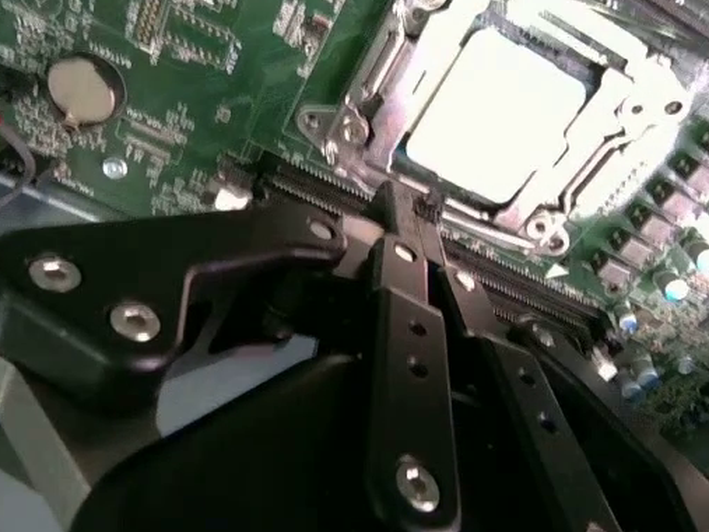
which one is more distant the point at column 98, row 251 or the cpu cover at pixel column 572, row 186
The more distant is the cpu cover at pixel column 572, row 186.

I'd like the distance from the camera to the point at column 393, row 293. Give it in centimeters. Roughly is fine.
Somewhere near 10 cm.

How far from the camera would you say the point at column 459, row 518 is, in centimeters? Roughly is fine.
Looks like 6 cm.

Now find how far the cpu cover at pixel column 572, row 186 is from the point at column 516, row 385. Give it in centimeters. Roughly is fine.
Estimated: 11 cm.

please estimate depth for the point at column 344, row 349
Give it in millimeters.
104 mm.

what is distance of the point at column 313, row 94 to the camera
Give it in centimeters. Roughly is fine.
Estimated at 17 cm.

